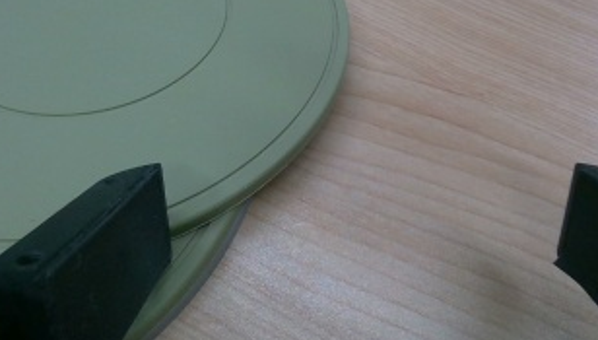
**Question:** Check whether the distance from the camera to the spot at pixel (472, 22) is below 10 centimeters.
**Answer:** no

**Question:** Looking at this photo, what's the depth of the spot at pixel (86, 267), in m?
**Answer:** roughly 0.064 meters

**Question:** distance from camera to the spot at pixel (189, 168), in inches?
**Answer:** roughly 4.2 inches

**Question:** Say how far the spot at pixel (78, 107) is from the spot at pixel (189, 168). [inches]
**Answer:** roughly 1.2 inches

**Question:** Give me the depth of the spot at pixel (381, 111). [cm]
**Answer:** roughly 13.7 centimeters

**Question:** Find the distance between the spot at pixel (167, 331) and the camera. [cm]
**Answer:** roughly 10.4 centimeters

